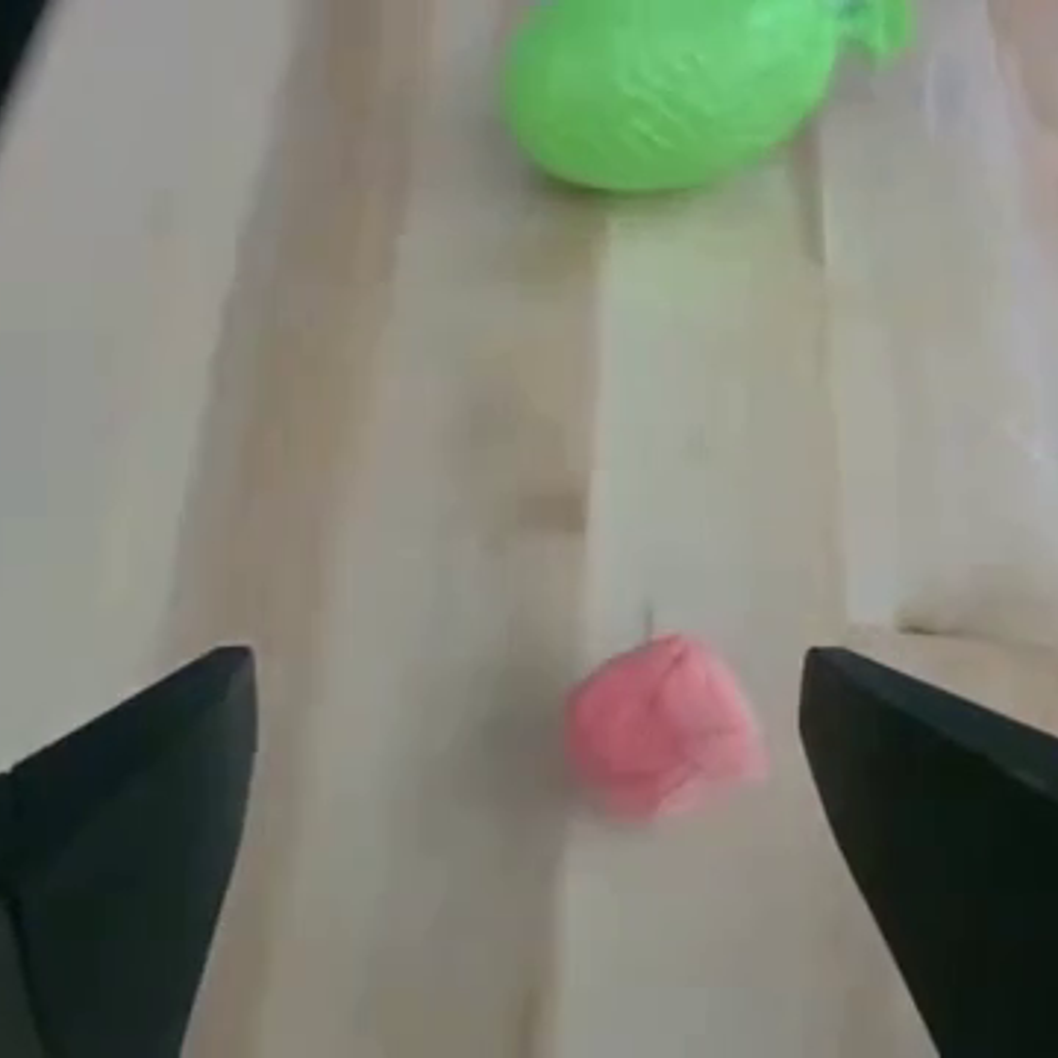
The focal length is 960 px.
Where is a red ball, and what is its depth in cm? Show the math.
Position in the image: (662, 721)
Opposite edges: (574, 763), (743, 694)
Size in the image = √((743 − 574)² + (763 − 694)²) = 183 px
Actual size ≈ 2.7 cm
Depth = focal length × actual size / size in the image = 960 × 2.7 / 183 = 14.2 cm
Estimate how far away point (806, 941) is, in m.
0.147
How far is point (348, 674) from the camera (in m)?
0.167
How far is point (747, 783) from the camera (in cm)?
15.8
